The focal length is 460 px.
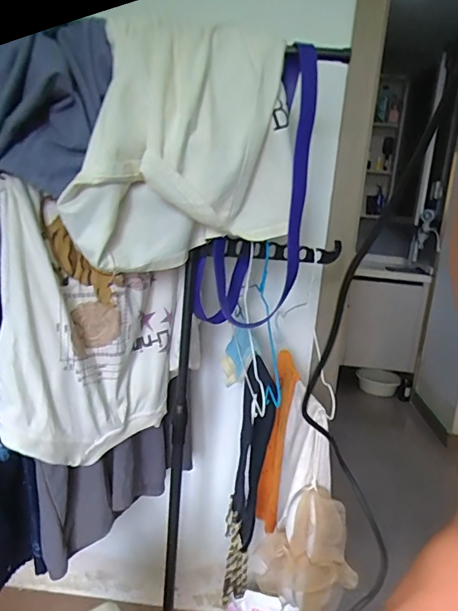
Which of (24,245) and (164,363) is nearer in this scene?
(24,245)

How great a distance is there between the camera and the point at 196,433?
1.092 m

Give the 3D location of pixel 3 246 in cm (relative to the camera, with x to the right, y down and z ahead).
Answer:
(-31.5, -8.3, 64.3)

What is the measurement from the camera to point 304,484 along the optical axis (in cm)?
78.2

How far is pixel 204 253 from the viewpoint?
780 mm

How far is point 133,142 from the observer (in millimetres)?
621

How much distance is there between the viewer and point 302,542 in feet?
2.441

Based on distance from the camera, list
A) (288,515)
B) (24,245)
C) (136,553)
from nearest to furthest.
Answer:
(24,245), (288,515), (136,553)

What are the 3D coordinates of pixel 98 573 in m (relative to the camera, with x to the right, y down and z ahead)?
(-0.350, 0.715, 1.230)

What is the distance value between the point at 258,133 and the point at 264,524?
799 mm

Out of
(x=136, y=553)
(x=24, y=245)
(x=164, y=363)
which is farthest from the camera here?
(x=136, y=553)

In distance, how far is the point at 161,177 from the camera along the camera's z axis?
0.643 m

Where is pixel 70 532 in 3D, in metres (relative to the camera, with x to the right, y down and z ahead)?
(-0.280, 0.401, 0.813)

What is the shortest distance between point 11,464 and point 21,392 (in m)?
0.237

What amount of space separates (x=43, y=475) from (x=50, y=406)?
0.477ft

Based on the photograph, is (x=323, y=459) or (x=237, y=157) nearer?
(x=237, y=157)

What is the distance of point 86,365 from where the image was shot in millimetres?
729

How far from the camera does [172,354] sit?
0.877 m

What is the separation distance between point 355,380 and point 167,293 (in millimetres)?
2170

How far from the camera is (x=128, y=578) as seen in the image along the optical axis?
1.203m

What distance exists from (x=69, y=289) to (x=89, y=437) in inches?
9.57

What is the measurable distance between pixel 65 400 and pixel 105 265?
0.722ft

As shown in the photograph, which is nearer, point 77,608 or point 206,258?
point 206,258
